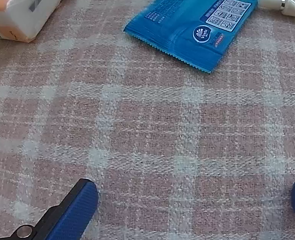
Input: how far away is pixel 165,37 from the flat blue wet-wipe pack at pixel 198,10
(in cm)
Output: It's about 3.1cm.
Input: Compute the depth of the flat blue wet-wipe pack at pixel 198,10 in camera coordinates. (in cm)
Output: Roughly 13.5cm.
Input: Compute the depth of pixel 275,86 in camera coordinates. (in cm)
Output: Depth: 10.9cm.
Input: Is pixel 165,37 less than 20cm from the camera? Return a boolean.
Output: true
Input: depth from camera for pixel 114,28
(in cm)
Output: The depth is 14.2cm.
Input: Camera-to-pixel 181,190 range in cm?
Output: The depth is 10.0cm.
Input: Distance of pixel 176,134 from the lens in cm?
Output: Its depth is about 11.0cm.
